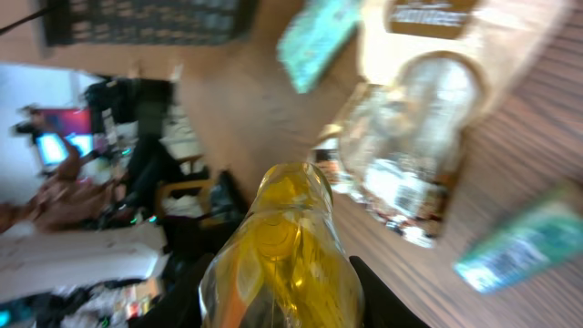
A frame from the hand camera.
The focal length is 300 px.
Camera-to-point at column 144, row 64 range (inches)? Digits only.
32.5
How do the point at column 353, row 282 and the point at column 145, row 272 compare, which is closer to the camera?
point at column 353, row 282
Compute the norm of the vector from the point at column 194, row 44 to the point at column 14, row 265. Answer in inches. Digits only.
14.4
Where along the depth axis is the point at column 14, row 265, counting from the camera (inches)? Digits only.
12.3
